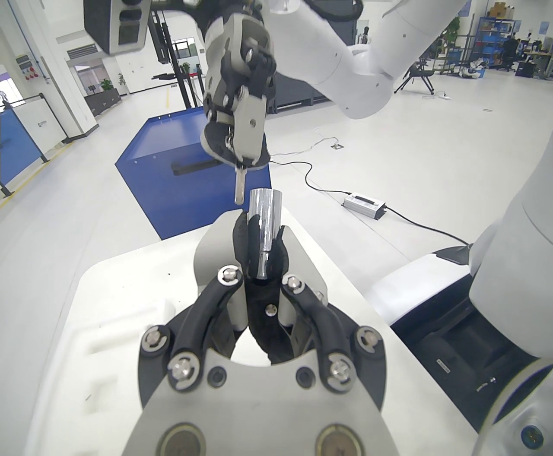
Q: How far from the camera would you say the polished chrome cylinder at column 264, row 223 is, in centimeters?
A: 10.8
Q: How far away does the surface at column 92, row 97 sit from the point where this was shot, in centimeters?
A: 549.7
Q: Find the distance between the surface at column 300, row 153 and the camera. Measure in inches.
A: 95.4
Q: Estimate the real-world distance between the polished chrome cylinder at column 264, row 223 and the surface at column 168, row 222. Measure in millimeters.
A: 628
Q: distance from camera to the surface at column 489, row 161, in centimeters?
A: 177.5
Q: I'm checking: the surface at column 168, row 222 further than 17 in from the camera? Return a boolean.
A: true
